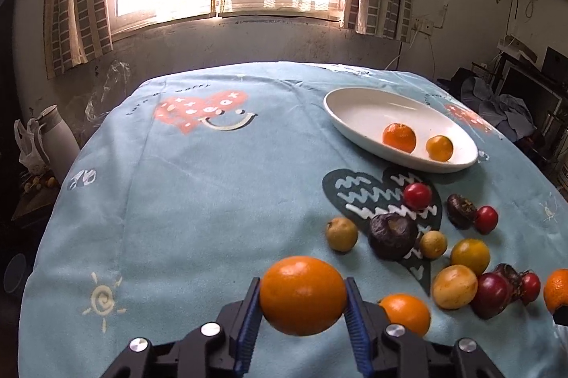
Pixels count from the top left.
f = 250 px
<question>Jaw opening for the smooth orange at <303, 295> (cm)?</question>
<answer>For the smooth orange at <303, 295>, the width is 3.9 centimeters.</answer>
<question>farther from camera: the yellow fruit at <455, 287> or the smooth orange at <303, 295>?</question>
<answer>Between the yellow fruit at <455, 287> and the smooth orange at <303, 295>, the more distant from the lens is the yellow fruit.</answer>
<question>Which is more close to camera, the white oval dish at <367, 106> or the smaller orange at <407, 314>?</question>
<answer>Looking at the white oval dish at <367, 106> and the smaller orange at <407, 314>, the camera sits closer to the smaller orange.</answer>
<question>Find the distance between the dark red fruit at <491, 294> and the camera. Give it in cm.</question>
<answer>The picture puts the dark red fruit at <491, 294> at a depth of 15.1 centimeters.</answer>
